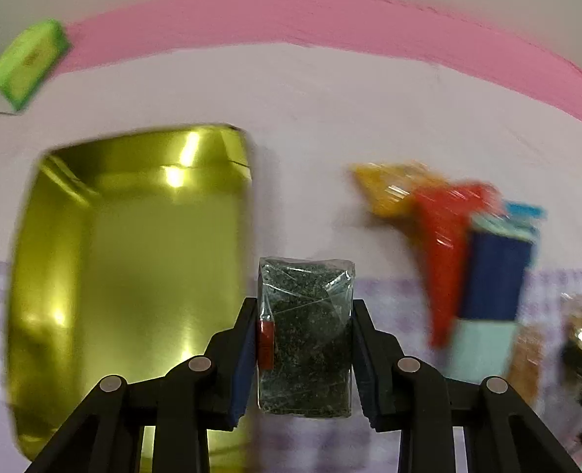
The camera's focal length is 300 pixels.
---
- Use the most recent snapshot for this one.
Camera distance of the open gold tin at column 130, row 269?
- 209 mm.
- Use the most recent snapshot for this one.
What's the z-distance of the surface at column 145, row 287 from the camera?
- 206 mm.
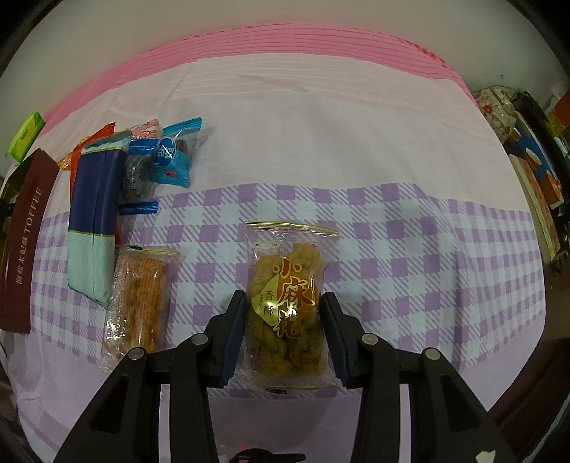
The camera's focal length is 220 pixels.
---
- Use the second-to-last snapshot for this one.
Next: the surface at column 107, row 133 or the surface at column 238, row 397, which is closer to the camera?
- The surface at column 238, row 397.
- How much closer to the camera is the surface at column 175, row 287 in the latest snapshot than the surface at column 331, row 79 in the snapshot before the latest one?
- 146 mm.
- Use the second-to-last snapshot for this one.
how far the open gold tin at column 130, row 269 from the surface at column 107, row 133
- 149 mm.
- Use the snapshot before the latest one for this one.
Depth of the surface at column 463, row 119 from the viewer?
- 272 mm.
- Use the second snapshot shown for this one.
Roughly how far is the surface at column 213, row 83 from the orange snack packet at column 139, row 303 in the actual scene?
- 245 mm.
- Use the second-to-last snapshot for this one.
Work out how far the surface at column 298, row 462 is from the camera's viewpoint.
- 171 mm.
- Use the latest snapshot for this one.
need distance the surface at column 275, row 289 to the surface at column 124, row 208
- 145 mm.
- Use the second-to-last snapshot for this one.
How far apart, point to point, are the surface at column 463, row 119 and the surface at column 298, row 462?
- 356 mm.
